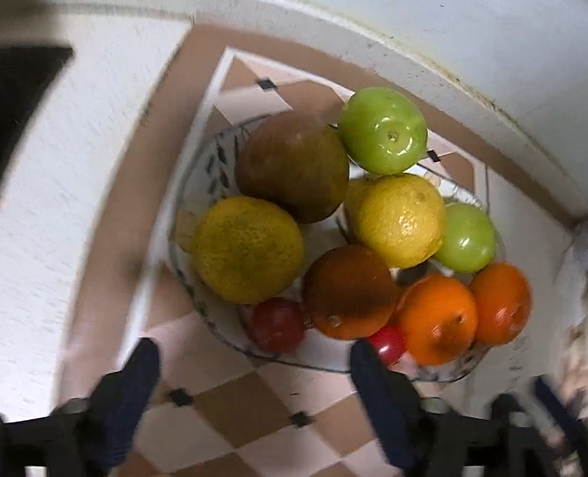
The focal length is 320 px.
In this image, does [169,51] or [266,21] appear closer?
[169,51]

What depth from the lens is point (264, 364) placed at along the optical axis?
0.195 meters

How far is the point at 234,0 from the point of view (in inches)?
9.14

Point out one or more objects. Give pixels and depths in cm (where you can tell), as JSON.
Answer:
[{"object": "glass plate", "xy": [198, 173]}, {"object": "brown fruit", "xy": [292, 165], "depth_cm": 16.5}, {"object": "lemon", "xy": [401, 220], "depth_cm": 18.8}, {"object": "green apple", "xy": [383, 130], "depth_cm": 17.6}, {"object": "yellow-green citrus", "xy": [247, 248], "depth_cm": 15.2}]

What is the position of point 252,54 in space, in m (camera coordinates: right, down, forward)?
(-0.030, -0.151, 0.230)

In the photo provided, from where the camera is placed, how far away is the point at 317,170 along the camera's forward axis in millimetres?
168

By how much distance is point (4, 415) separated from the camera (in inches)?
4.96

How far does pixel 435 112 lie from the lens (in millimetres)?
286

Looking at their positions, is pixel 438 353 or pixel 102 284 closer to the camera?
pixel 102 284

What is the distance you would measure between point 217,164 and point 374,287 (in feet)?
0.393

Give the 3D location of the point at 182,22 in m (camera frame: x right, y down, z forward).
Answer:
(-0.088, -0.188, 0.216)

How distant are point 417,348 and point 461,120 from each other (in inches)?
9.71

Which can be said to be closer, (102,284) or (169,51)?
(102,284)

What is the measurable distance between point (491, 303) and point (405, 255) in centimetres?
9.0

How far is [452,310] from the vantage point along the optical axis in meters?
0.190

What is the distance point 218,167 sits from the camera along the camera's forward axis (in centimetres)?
19.3

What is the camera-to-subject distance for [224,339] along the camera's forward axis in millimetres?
189

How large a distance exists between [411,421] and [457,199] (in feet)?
0.764
